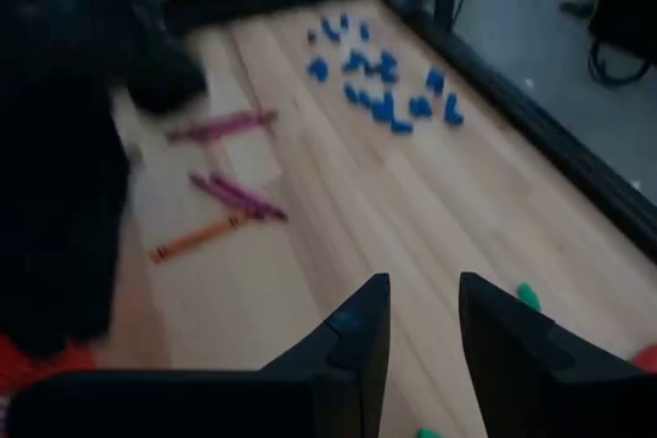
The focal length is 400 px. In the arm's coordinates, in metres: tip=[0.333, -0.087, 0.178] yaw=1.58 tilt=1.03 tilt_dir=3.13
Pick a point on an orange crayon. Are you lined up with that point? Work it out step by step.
Orange crayon: at (200, 237)
Going straight down, the gripper lands at: (390, 429)
Gap right in the image ≈ -0.163 m
Gap up in the image ≈ 0.144 m
Image right, in the arm's axes = (cos(yaw), sin(yaw)) = (cos(1.58), sin(1.58)) = (-0.009, 1.000)
Image up, in the arm's axes = (-sin(yaw), cos(yaw)) = (-1.000, -0.009)
Move = gap right × image right + gap up × image up = -0.163 × (-0.009, 1.000) + 0.144 × (-1.000, -0.009) = (-0.143, -0.164) m
Goal = tip + move = (0.333, -0.087) + (-0.143, -0.164) = (0.190, -0.251) m
Distance to move = √((-0.143)² + (-0.164)²) = 0.218 m
Lined up (within 0.02 m)? 0.218 ≥ 0.02, so no
